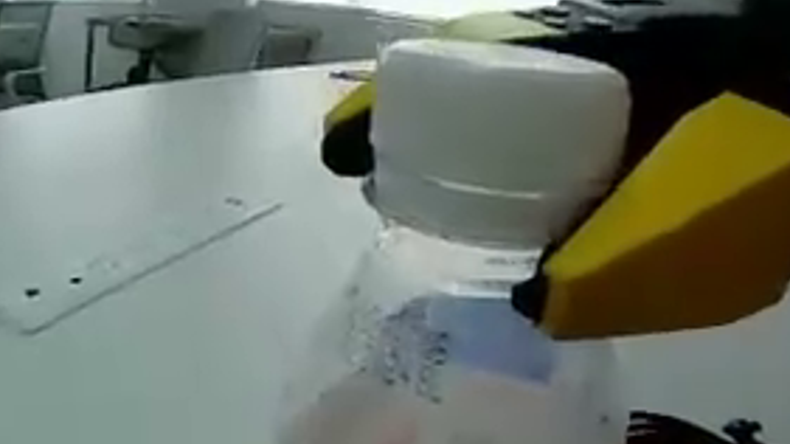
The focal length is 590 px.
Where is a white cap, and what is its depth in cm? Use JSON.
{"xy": [499, 141], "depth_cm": 6.2}
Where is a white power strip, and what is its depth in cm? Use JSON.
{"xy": [57, 296], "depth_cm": 32.3}
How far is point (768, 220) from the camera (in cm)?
6.7
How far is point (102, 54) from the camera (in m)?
2.863
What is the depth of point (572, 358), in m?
0.075
